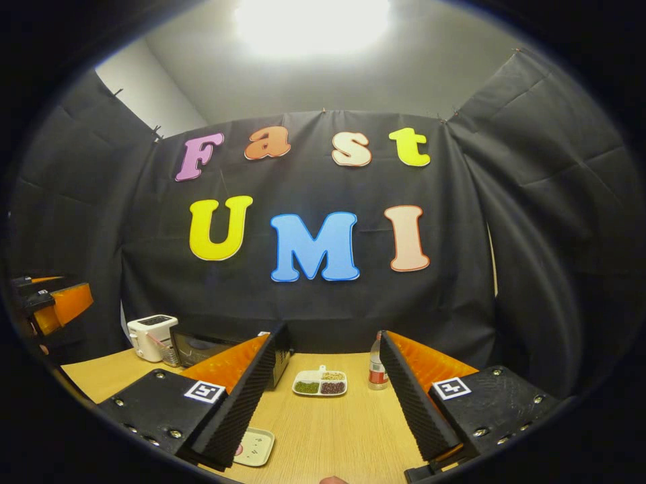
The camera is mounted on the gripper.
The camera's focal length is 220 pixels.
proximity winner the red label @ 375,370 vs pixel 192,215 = red label @ 375,370
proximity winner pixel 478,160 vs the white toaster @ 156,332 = white toaster @ 156,332
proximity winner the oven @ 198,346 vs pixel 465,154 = oven @ 198,346
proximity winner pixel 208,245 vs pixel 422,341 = pixel 422,341
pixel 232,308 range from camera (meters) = 0.775
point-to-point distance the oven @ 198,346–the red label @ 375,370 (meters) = 0.489
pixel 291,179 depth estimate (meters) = 0.878
